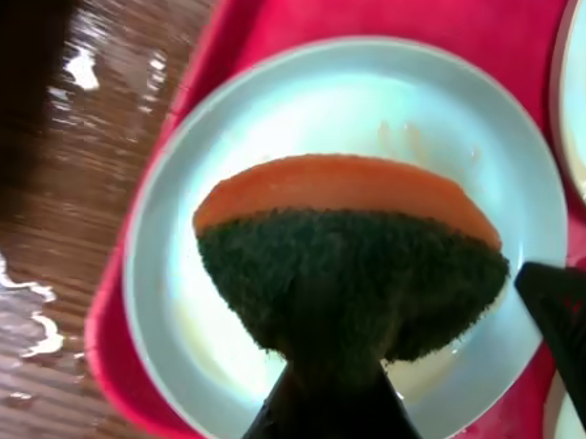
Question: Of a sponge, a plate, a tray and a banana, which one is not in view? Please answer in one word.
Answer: Banana

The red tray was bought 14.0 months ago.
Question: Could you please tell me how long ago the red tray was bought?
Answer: 14.0 months ago

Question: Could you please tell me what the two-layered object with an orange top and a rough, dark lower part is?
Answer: A sponge

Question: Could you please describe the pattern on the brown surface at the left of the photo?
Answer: It has a dark brown wood-grain pattern with shiny highlights.

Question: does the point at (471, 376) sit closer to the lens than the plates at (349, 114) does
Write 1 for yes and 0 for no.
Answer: 0

